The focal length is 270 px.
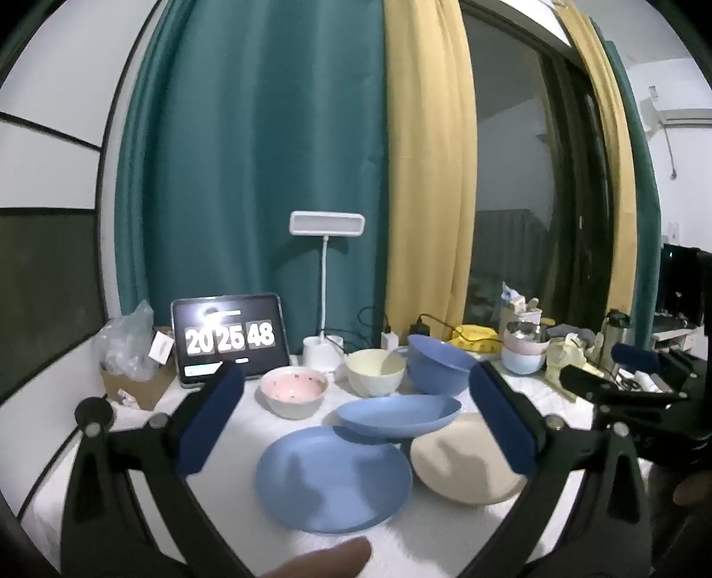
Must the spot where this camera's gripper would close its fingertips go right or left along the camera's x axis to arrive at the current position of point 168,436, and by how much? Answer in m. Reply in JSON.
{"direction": "left", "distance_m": 0.056}

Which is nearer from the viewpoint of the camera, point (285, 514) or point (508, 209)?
point (285, 514)

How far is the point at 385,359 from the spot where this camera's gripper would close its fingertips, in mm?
465

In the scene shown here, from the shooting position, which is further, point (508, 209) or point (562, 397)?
point (508, 209)

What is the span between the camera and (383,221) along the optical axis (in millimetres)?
658

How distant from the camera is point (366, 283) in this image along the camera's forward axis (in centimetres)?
68.5

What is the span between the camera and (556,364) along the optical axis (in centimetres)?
46.3

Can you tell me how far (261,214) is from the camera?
586mm

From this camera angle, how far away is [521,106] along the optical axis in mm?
981

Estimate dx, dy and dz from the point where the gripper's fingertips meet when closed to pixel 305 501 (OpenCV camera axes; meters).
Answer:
(-0.060, 0.228, 0.125)

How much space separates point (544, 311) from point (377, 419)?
49.35 inches

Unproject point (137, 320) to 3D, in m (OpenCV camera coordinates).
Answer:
(-0.405, 0.063, 0.391)

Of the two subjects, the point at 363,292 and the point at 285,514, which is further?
the point at 363,292

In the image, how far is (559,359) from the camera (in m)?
0.456

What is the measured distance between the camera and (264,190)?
1.876ft

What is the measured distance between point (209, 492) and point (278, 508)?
0.316 feet

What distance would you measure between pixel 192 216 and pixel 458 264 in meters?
0.650

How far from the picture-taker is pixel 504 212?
3.607ft

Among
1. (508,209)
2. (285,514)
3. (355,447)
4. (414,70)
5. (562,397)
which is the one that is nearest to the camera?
(285,514)

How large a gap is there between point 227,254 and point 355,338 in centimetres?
37.8

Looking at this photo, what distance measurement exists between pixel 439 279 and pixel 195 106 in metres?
0.732

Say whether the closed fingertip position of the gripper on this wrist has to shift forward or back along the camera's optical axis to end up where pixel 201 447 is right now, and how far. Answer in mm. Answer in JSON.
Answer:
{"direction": "back", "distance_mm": 62}

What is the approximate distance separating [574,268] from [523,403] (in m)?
1.320

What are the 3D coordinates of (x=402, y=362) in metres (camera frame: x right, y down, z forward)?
(0.098, 0.153, 0.537)

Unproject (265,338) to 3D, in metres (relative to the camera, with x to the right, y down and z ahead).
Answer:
(-0.192, 0.111, 0.563)

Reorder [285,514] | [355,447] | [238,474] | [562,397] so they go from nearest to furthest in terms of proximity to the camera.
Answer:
1. [285,514]
2. [238,474]
3. [355,447]
4. [562,397]

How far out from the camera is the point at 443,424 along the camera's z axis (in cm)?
33.1
